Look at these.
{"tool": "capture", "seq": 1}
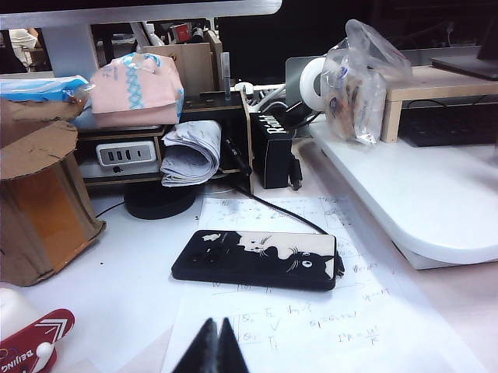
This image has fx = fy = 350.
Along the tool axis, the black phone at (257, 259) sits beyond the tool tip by 0.213 m.
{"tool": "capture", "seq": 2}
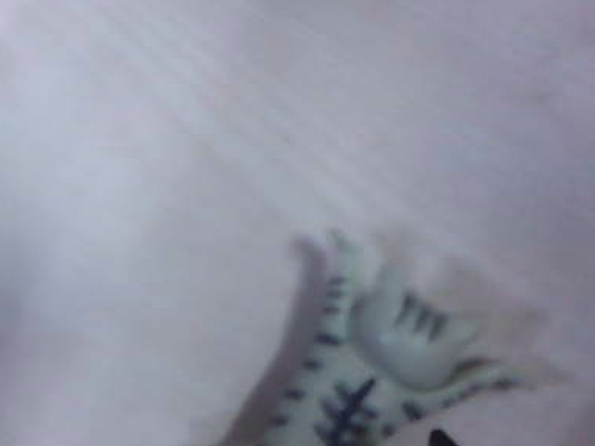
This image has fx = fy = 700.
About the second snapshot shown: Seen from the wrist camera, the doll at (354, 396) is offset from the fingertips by 0.030 m right.
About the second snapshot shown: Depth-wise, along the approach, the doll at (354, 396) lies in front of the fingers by 0.017 m.
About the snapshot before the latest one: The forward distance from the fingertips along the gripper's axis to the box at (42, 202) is 0.230 m.
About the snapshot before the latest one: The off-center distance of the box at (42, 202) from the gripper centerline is 0.208 m left.
